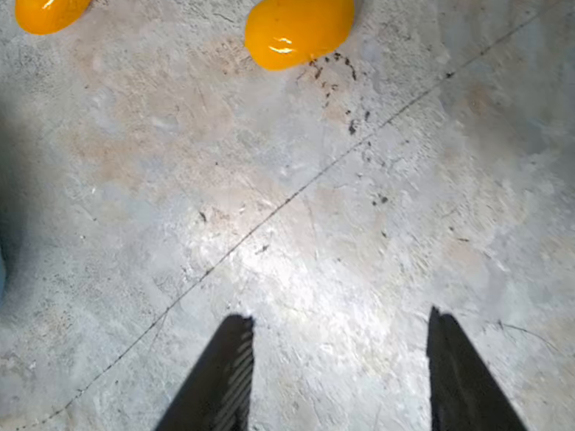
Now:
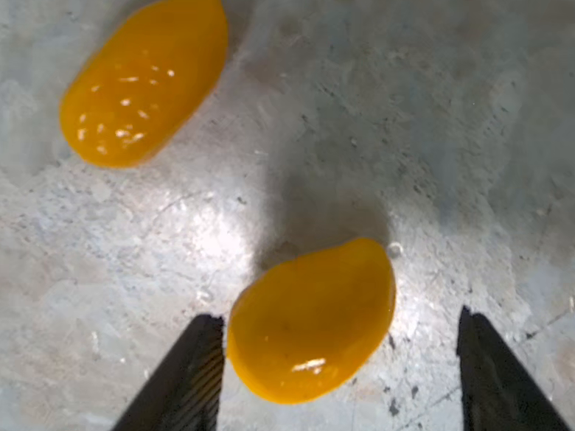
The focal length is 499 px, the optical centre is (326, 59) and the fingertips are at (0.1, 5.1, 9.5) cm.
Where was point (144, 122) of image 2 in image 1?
out of view
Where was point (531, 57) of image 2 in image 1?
out of view
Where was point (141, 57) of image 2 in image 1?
out of view
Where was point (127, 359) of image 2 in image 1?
[184, 77]
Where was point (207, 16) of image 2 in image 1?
out of view
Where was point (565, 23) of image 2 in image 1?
out of view
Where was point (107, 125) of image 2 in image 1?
out of view
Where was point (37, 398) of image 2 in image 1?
[124, 103]
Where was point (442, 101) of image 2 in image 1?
out of view
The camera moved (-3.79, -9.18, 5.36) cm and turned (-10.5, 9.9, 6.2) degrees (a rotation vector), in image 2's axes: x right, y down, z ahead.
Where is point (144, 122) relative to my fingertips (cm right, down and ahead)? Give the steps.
Match in image 1: out of view, so can't triangulate
Estimated depth ≈ 9.3 cm
Right of the camera = (x - centre x) × depth / focal length = (144 - 326) × 9.3 / 499 = -3.4 cm
Down from the camera = (y - centre y) × depth / focal length = (122 - 59) × 9.3 / 499 = 1.2 cm
From the fingertips = (right, down, depth) - fingertips = (-3.4, 1.2, 9.3) - (0.1, 5.1, 9.5) = (-3.5, -3.9, -0.2) cm
Is that point where the fingertips would close? no
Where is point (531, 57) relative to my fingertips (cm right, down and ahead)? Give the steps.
Match in image 1: out of view, so can't triangulate
Estimated depth ≈ 10.7 cm
Right of the camera = (x - centre x) × depth / focal length = (531 - 326) × 10.7 / 499 = 4.4 cm
Down from the camera = (y - centre y) × depth / focal length = (57 - 59) × 10.7 / 499 = 0.0 cm
From the fingertips = (right, down, depth) - fingertips = (4.4, 0.0, 10.7) - (0.1, 5.1, 9.5) = (4.3, -5.1, 1.2) cm
Is that point where the fingertips would close? no
